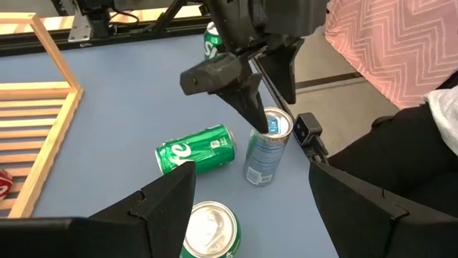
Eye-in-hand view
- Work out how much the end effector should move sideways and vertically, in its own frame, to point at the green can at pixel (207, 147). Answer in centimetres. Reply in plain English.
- Aligning the claw with the green can at pixel (207, 147) in gripper coordinates takes 4.7 centimeters left and 9.2 centimeters down.
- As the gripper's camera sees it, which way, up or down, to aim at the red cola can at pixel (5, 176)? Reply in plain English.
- From the wrist cam's viewpoint, getting the tool on the red cola can at pixel (5, 176) means going down.
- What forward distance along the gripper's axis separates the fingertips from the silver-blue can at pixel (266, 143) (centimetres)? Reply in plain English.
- The remaining forward travel before the fingers are even with the silver-blue can at pixel (266, 143) is 18.1 centimeters.
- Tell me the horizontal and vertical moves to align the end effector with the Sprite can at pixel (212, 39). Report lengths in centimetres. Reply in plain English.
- The sideways and vertical offset from the gripper's axis to the Sprite can at pixel (212, 39) is 4.9 centimeters left and 7.1 centimeters up.
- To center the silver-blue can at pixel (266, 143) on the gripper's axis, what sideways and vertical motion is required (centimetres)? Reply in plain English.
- To line the gripper up with the silver-blue can at pixel (266, 143) in its own frame, it should move 3.5 centimeters right and 6.2 centimeters down.
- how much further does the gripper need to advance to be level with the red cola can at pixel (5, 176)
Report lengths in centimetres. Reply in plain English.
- Looking down the gripper's axis, the fingertips are behind the red cola can at pixel (5, 176) by 20.6 centimeters.
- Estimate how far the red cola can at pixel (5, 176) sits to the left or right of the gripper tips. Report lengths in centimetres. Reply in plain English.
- Centering the tool tip on the red cola can at pixel (5, 176) calls for a sideways translation of 35.4 centimeters left.
